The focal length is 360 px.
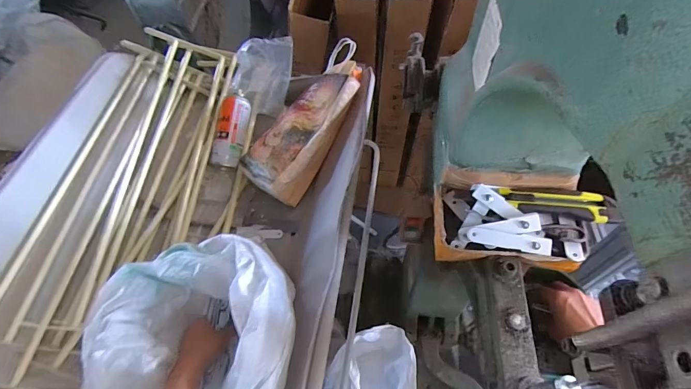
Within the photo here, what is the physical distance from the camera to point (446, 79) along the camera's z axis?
1.872 ft

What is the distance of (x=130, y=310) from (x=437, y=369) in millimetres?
912

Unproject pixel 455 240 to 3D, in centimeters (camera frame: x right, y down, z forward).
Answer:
(14.2, 5.9, 46.9)

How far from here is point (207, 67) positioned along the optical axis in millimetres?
947

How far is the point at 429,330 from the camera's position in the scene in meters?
1.100

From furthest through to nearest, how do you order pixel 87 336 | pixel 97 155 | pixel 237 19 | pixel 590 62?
pixel 237 19, pixel 97 155, pixel 87 336, pixel 590 62

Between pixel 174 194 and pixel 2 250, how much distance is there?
13.06 inches

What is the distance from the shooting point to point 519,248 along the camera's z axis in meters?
0.446

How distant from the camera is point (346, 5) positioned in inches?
38.62

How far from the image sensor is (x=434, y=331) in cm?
109.7

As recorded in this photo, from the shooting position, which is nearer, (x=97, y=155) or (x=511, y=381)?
(x=511, y=381)

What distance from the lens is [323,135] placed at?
0.715m

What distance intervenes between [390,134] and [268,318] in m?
0.971

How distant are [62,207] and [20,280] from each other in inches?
5.74

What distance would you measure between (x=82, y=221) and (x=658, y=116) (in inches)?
34.23

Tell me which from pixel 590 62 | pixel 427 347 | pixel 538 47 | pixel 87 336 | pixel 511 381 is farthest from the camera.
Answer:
pixel 427 347

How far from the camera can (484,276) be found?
499 mm

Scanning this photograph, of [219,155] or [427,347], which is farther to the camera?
[427,347]

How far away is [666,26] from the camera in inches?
6.37

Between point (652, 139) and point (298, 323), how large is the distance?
0.483 m

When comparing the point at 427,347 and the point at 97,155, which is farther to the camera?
the point at 427,347

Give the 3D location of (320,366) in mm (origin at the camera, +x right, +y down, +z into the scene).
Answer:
(-34, 227, 481)

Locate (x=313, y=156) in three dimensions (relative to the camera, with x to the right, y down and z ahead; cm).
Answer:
(-6.4, -7.5, 72.3)
